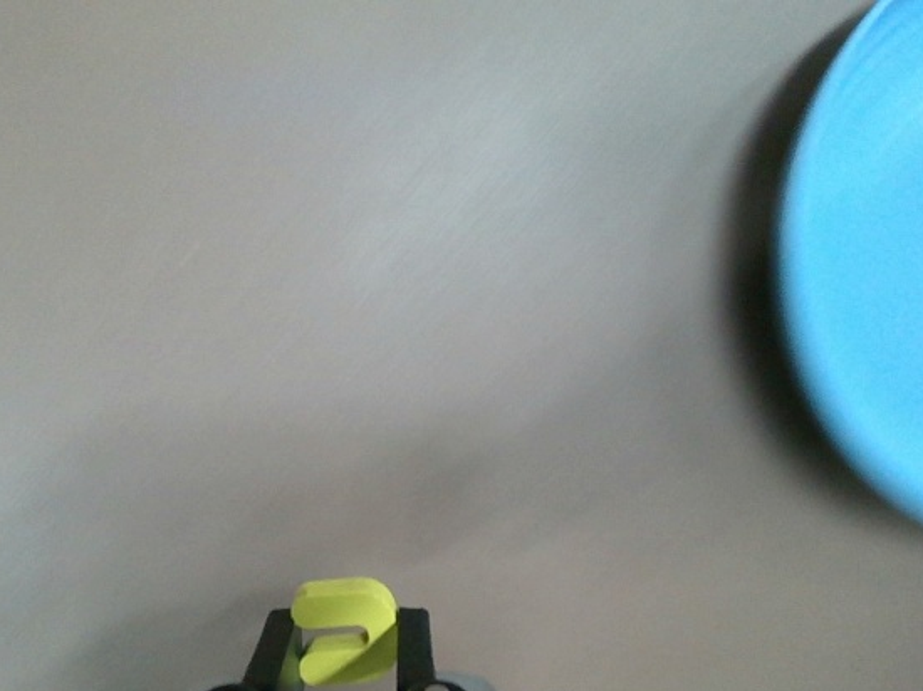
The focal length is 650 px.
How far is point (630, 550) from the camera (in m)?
0.22
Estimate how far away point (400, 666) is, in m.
0.13
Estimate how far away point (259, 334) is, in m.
0.20
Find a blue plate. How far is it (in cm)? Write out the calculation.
Location: (851, 217)
Edge pixels: (850, 34), (850, 463)
Span in the image = 463 - 34 = 429 px
Actual span ≈ 12.7 cm
Depth = focal length * actual span / span in the image = 650 * 12.7 / 429 = 19.2 cm
